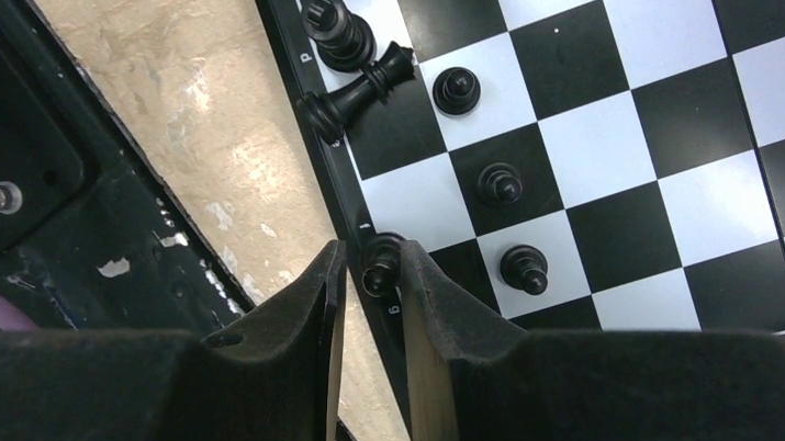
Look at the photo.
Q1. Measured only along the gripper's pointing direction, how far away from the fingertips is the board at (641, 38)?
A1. 56 mm

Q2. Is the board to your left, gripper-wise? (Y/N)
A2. N

